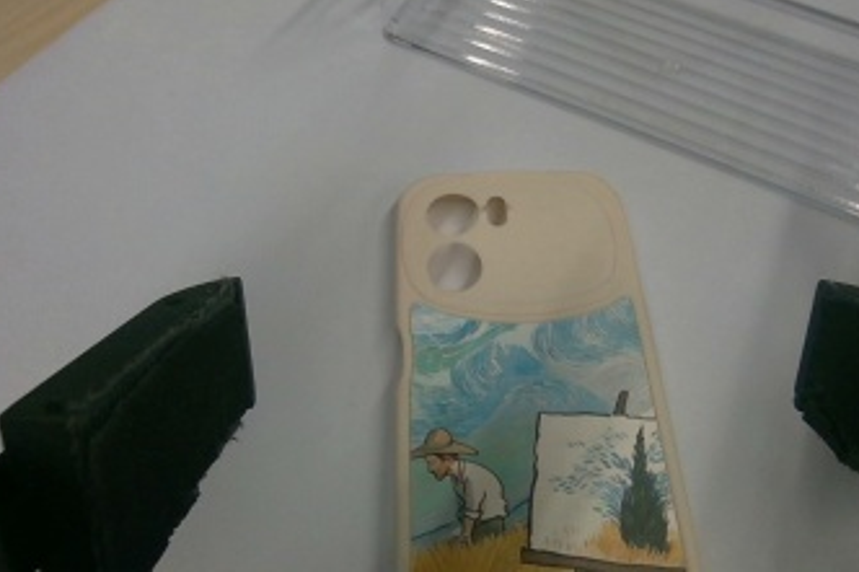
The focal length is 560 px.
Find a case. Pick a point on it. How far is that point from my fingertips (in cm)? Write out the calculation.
Where the fingertips would meet: at (521, 298), depth ~ 11.4 cm
Case: at (526, 379), depth ~ 17.2 cm
Forward = object depth - fingertip depth = 17.2 - 11.4 = 5.8 cm
Right of the fingertips ~ 0.6 cm
Down from the fingertips ~ 2.8 cm
Distance = sqrt(forward**2 + right**2 + down**2) = sqrt(5.8**2 + 0.6**2 + 2.8**2) = 6.5 cm
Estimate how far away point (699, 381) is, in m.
0.185
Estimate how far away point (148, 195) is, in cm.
20.9
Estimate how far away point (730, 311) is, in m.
0.198
